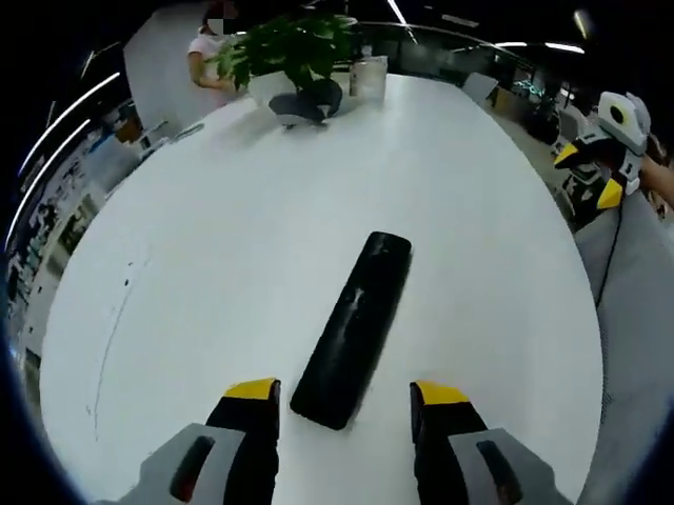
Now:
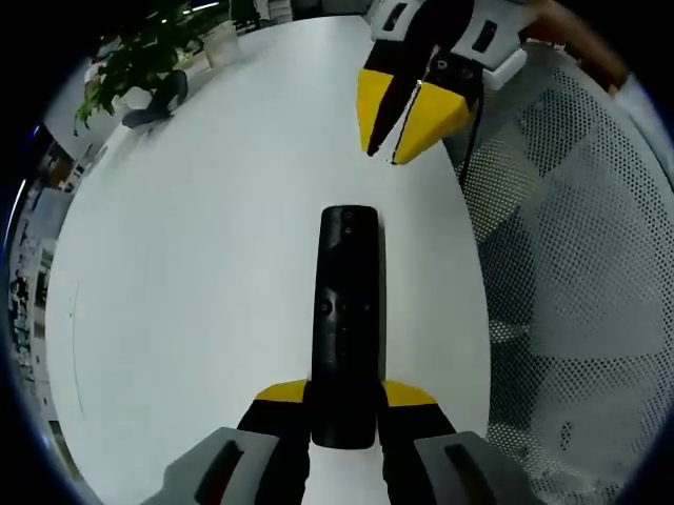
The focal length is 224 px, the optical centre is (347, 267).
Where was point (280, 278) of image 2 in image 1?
[515, 325]
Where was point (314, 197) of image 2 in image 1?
[524, 269]
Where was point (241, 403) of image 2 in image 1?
hidden
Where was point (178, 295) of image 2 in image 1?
[412, 327]
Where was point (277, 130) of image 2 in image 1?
[478, 199]
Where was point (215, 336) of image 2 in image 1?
[462, 373]
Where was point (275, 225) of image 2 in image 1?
[506, 284]
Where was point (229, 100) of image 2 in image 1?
[403, 141]
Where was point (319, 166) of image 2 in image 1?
[520, 245]
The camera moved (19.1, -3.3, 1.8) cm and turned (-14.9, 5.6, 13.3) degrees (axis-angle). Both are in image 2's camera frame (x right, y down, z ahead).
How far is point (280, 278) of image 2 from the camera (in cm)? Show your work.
Match in image 1: (515, 325)
Lens distortion: too large to triangulate
Depth ~ 15.8 cm
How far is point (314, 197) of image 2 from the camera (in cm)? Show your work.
Match in image 1: (524, 269)
Lens distortion: too large to triangulate
Depth ~ 17.5 cm
